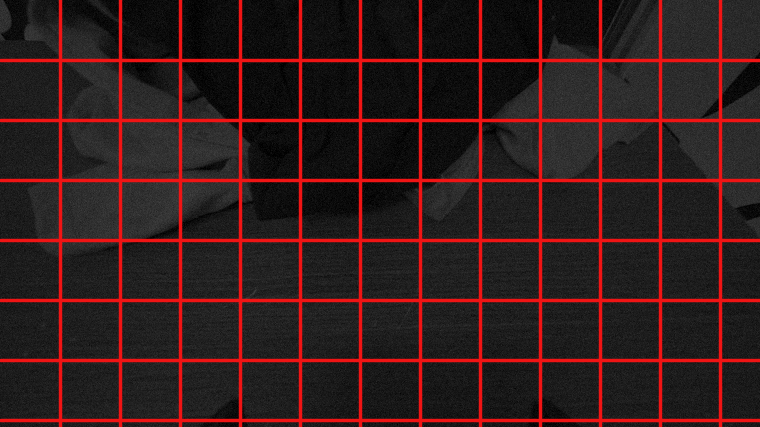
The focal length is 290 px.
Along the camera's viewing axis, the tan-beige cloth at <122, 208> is 18.5 centimeters out.
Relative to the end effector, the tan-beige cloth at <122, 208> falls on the left.
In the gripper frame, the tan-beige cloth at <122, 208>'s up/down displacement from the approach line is 2.4 centimeters up.
